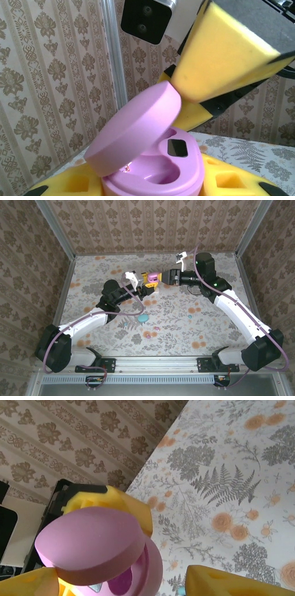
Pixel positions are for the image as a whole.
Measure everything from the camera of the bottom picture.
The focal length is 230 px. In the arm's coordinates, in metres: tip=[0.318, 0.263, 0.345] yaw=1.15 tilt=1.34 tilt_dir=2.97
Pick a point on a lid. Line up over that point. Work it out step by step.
Lid: at (88, 543)
Where the gripper would land: (122, 576)
Offset right in the image ≈ -0.004 m
Offset up in the image ≈ 0.011 m
Image right, in the arm's axes = (cos(yaw), sin(yaw)) = (cos(1.15), sin(1.15)) = (0.408, 0.913)
Image up, in the arm's axes = (-sin(yaw), cos(yaw)) = (-0.913, 0.408)
Move = offset right × image right + offset up × image up = -0.004 × (0.408, 0.913) + 0.011 × (-0.913, 0.408) = (-0.012, 0.001) m
Target = tip + move = (0.318, 0.263) + (-0.012, 0.001) = (0.306, 0.264) m
Length of the move = √((-0.012)² + 0.001²) = 0.012 m
Lined up before moving (within 0.02 m)? 0.012 < 0.02, so yes
